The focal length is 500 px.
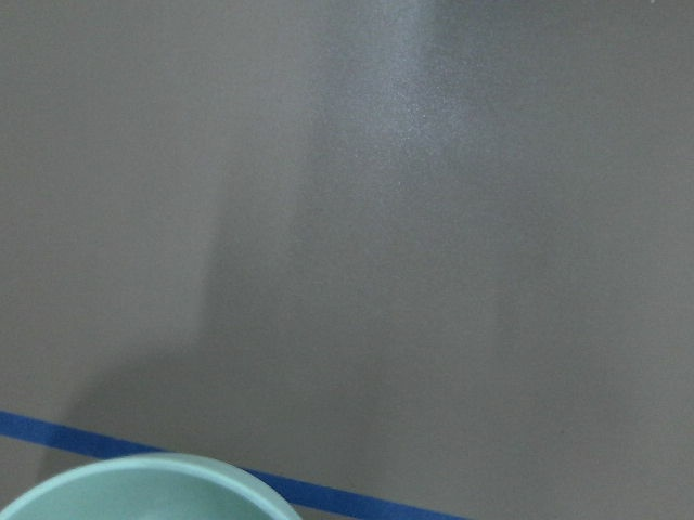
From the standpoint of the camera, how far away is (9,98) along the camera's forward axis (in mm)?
225

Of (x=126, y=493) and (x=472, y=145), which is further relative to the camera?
(x=472, y=145)

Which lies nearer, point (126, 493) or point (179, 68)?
point (126, 493)

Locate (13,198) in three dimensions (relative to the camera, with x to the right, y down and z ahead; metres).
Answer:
(-0.148, -0.026, 0.222)

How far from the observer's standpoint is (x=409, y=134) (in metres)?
0.224

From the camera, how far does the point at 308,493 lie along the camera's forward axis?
0.210m

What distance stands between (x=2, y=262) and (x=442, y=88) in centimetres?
21.0

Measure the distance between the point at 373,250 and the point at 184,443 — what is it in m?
0.115

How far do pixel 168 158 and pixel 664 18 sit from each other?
23.6 centimetres

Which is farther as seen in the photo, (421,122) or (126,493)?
(421,122)

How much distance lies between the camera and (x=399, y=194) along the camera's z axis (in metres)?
0.222

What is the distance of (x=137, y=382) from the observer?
215mm

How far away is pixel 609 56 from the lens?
22.8cm

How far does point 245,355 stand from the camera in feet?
0.708

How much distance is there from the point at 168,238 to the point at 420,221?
0.111 m

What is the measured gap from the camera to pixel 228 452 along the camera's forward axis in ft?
0.696

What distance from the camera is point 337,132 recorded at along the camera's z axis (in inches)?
8.83

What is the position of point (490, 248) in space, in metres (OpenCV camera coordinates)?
(0.063, -0.004, 0.220)

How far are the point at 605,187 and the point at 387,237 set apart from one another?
10.0cm

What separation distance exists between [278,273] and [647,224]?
165 millimetres

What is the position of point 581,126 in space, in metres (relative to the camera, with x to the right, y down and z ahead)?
(0.106, -0.060, 0.225)
